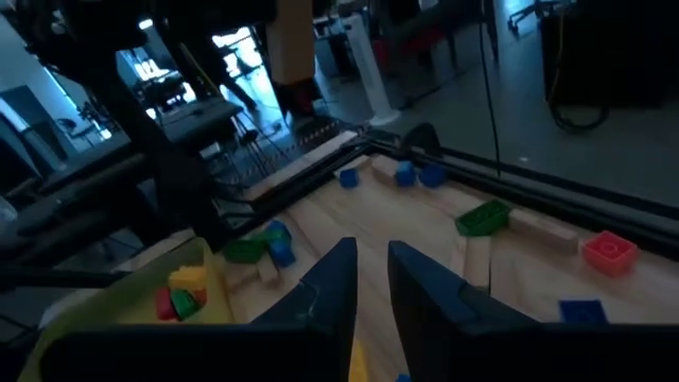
the green brick @ (486,219) left or right of hand:
right
measured fingertip distance to the small blue block @ (580,312):
28.1cm
gripper tip distance to the long wooden block @ (528,223):
35.0cm
forward end effector travel left to the green brick @ (486,219):
29.4cm
